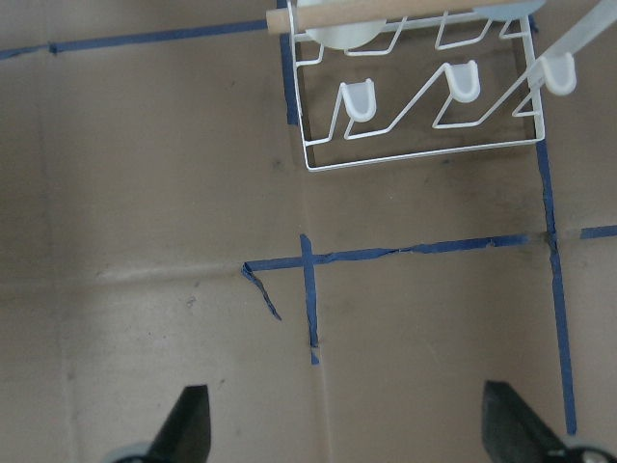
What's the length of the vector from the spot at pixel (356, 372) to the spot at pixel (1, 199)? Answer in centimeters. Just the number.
39.2

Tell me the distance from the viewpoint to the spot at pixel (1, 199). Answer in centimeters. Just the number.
44.6

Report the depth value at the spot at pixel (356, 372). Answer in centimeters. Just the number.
43.6

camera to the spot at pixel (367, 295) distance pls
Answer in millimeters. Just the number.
437

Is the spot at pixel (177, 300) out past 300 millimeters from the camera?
Yes.

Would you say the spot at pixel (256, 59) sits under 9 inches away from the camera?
No.

